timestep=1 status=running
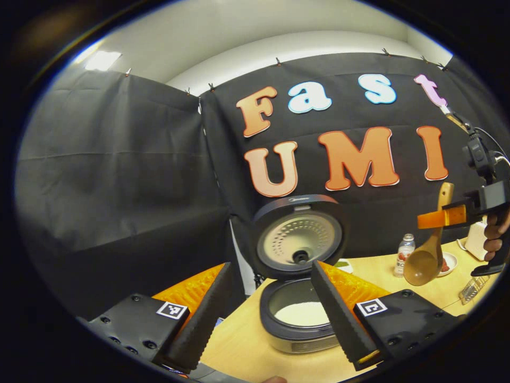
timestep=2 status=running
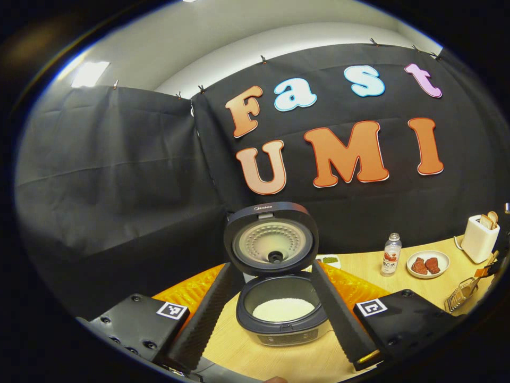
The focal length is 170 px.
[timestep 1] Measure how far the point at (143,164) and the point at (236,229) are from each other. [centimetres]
roughly 76.1cm
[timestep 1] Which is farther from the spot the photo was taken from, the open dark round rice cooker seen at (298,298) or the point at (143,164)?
the point at (143,164)
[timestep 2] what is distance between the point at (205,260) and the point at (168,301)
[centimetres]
roughly 97.4cm
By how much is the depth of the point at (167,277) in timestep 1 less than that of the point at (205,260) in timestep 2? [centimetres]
29.2cm
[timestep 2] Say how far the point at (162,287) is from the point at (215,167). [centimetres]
roughly 91.0cm
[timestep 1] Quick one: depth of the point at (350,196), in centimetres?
roughly 69.2cm
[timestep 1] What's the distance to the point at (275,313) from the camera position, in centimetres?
roughly 33.3cm
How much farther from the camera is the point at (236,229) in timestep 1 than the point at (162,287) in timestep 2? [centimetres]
50.6cm
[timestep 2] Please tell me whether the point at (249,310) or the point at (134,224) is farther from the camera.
the point at (134,224)
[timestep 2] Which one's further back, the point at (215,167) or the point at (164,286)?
the point at (215,167)
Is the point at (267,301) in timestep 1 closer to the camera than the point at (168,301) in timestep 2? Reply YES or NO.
NO
